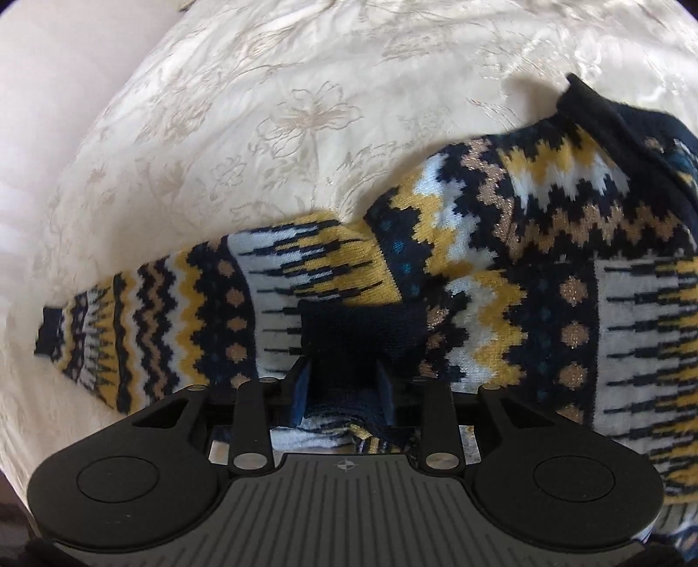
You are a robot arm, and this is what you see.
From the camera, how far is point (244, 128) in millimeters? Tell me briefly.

223 millimeters or so.

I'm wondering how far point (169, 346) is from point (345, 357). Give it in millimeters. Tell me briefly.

roughly 127 millimeters

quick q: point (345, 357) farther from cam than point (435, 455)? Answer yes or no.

yes

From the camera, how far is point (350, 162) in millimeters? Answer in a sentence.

I'd say 174 millimeters.

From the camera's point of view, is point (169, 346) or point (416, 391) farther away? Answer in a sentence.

Point (169, 346) is further.

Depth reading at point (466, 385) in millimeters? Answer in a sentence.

Point (466, 385) sits about 124 millimeters away.

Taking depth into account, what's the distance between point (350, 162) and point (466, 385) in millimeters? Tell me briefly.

Looks like 132 millimeters.

